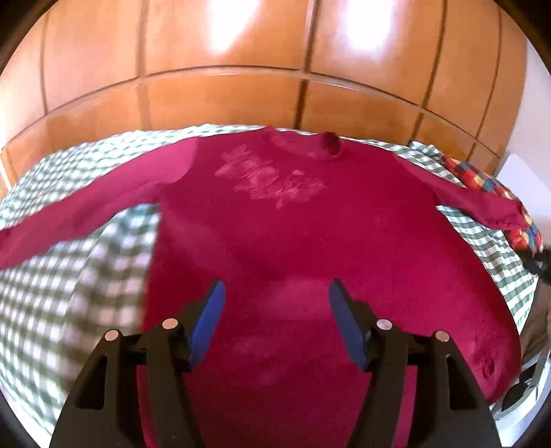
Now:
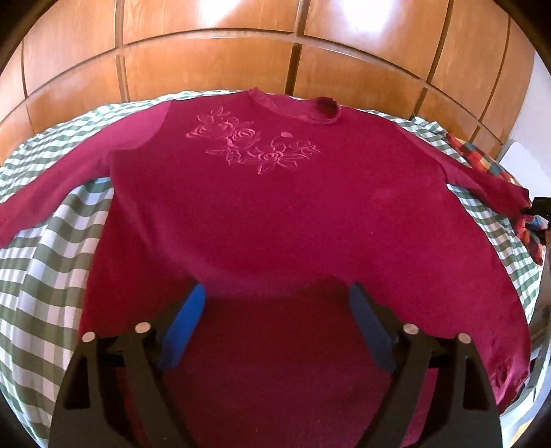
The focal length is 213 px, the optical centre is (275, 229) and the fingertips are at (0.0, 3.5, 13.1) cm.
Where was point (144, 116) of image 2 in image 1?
[176, 151]
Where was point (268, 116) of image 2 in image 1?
[283, 155]
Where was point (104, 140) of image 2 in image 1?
[141, 170]
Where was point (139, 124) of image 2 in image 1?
[173, 159]
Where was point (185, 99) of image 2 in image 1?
[209, 135]
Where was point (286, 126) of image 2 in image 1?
[298, 164]
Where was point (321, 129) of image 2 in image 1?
[327, 165]
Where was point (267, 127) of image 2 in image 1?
[282, 166]
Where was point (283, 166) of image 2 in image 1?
[297, 201]
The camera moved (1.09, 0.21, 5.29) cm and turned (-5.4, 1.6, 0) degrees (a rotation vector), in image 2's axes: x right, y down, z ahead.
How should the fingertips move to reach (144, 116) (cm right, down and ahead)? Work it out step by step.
Match in image 1: (176, 151)
Lens distortion: too large to triangulate
Depth ≈ 19.8 cm
Right of the camera ≈ -16.2 cm
Down from the camera ≈ -13.9 cm
Offset = (right, down, depth) - fingertips = (-16.2, -13.9, 19.8) - (0.0, 3.5, 13.1) = (-16.2, -17.4, 6.7) cm
Would closing now pinch that exact spot? no
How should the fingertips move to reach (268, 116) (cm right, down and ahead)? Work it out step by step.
Match in image 1: (283, 155)
Lens distortion: too large to triangulate
Depth ≈ 23.4 cm
Right of the camera ≈ -0.8 cm
Down from the camera ≈ -13.7 cm
Offset = (right, down, depth) - fingertips = (-0.8, -13.7, 23.4) - (0.0, 3.5, 13.1) = (-0.8, -17.2, 10.3) cm
Would closing now pinch that exact spot? no
